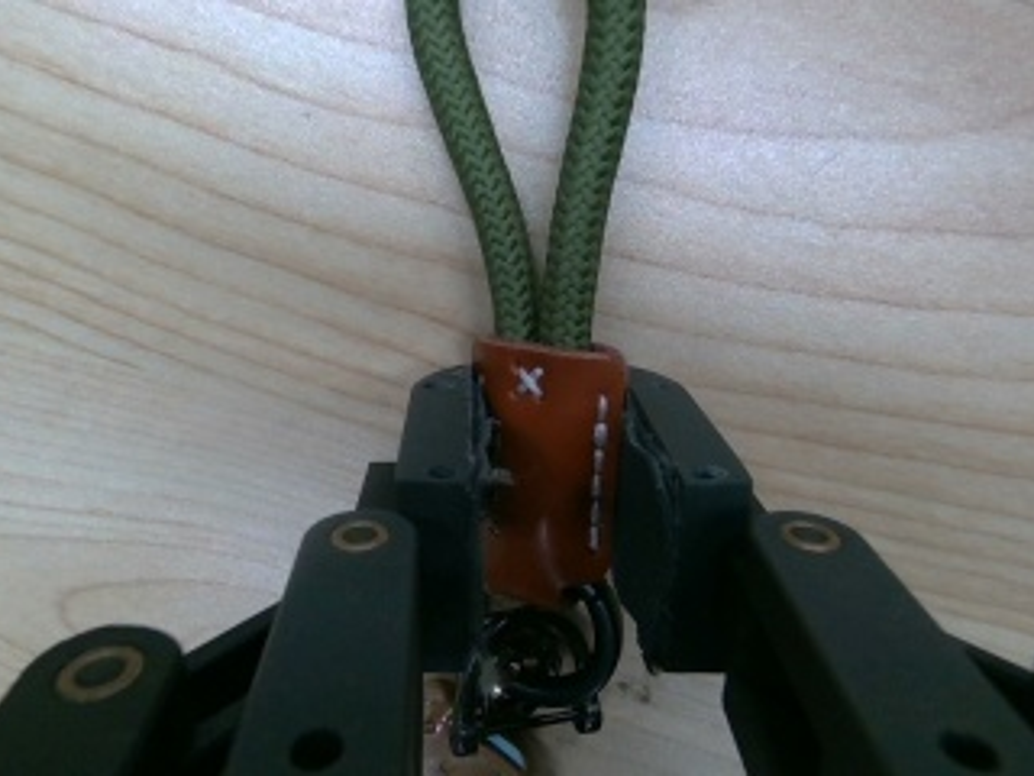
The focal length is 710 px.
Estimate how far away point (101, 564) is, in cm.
11.6
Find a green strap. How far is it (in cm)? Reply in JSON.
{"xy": [615, 43], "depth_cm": 7.7}
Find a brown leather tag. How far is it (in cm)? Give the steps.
Position in the image: (550, 389)
Edge pixels: (550, 350), (550, 606)
Size in the image = 606 - 350 = 256 px
Actual size: about 3.2 cm
Depth = focal length * actual size / size in the image = 710 * 3.2 / 256 = 8.9 cm
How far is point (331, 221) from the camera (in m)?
0.105
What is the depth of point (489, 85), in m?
0.101
